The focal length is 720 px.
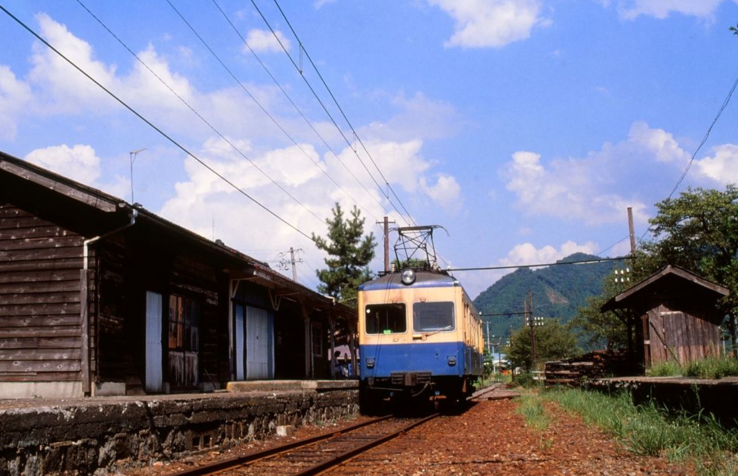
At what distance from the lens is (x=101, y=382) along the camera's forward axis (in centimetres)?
1053

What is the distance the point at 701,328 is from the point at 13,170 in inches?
591

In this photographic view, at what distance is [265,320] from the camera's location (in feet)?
59.7

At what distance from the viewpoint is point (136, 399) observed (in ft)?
25.5

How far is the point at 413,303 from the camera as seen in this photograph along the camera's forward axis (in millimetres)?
14434

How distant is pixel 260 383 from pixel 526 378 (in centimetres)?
2593

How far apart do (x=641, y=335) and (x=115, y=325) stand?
1459cm

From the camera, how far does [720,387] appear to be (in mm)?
7226

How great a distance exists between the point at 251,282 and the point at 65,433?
1104 centimetres

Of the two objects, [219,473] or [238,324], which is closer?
[219,473]

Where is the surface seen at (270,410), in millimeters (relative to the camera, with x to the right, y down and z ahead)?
(-1443, 2519, 10475)

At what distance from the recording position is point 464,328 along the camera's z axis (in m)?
14.7

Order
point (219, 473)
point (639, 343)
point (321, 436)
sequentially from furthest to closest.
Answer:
point (639, 343) > point (321, 436) > point (219, 473)

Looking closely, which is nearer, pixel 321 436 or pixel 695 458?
pixel 695 458

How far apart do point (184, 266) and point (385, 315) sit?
13.5 feet

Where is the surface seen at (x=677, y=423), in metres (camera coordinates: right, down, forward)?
(3.25, 1.95, 7.59)

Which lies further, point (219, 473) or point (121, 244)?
point (121, 244)

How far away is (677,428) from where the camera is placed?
7.04 m

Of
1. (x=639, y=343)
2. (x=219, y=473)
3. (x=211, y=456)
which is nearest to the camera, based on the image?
(x=219, y=473)

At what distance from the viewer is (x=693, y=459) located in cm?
568

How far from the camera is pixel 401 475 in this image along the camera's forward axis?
6377mm

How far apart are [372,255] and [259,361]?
936 inches

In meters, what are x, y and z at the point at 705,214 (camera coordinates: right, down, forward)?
(16.17, -1.14, 34.52)
